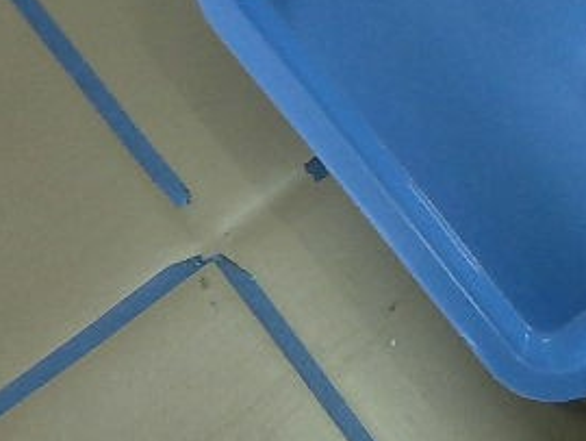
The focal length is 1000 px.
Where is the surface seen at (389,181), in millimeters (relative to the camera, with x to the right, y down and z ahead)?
(44, -18, 463)

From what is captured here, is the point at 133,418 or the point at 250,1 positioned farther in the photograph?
the point at 133,418

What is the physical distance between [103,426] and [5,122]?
15.1cm

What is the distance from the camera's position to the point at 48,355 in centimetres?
50.3

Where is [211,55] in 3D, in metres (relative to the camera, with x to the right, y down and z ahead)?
(-0.037, -0.077, 0.477)

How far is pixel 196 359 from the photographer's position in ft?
1.618

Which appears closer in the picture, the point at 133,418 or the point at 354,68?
the point at 354,68

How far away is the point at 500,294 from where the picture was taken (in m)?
0.468

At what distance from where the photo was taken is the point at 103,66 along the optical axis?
484 millimetres

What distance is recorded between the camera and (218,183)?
0.483 meters

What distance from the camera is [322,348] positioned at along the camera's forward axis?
484 mm

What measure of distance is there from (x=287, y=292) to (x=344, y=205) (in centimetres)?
4.9

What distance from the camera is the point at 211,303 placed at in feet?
1.605

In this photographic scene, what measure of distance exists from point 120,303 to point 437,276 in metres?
0.154

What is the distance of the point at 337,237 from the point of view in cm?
47.7

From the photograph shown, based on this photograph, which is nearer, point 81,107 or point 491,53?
point 491,53

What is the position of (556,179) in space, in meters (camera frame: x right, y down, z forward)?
(0.123, -0.019, 0.459)

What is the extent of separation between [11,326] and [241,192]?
126 millimetres

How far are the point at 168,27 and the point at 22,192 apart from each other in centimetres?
10.3

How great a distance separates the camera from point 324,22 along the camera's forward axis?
466 millimetres
